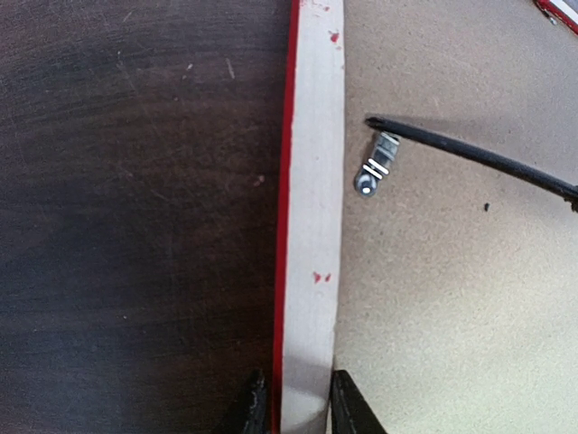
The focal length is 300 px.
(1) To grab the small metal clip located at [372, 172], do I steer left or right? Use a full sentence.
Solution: Relative to the end effector, the small metal clip located at [372, 172] falls on the right.
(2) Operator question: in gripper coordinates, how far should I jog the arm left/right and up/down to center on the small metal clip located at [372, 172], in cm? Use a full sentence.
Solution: The in-plane displacement from the gripper axis to the small metal clip located at [372, 172] amounts to 2.3 centimeters right and 6.3 centimeters up.
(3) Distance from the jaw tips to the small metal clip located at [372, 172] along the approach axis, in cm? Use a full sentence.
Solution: The fingertips would draw level with the small metal clip located at [372, 172] after a forward move of 3.1 centimeters.
